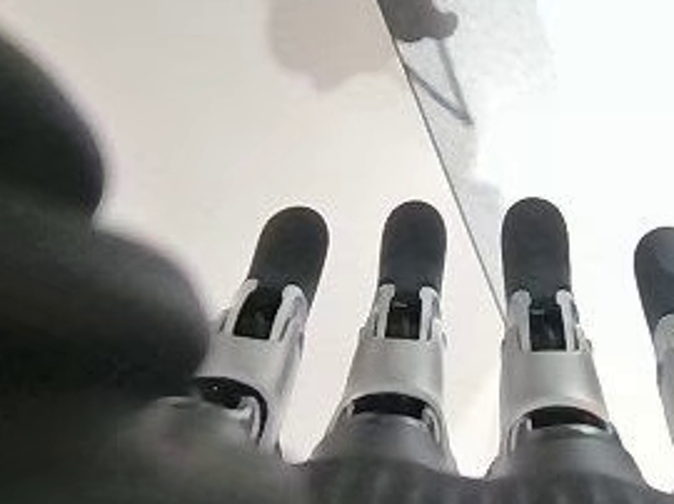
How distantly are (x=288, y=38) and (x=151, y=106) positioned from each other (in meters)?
0.151

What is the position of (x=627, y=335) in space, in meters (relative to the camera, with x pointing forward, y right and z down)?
(0.585, 0.223, 0.063)

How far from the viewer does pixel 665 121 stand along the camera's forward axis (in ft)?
1.745

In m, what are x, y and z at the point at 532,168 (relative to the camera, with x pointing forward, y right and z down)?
(0.574, 0.149, -0.064)

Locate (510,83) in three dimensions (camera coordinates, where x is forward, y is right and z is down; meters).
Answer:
(0.563, 0.130, -0.126)

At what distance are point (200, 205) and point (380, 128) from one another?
0.820 ft

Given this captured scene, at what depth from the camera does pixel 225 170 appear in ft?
0.920

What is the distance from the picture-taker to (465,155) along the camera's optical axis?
587 mm

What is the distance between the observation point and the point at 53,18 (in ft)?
0.712

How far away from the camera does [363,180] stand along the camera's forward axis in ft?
1.387

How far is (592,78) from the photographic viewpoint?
54.2 cm

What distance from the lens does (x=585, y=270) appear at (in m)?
0.583

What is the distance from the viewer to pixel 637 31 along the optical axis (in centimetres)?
52.1

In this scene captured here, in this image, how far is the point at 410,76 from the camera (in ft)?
1.919
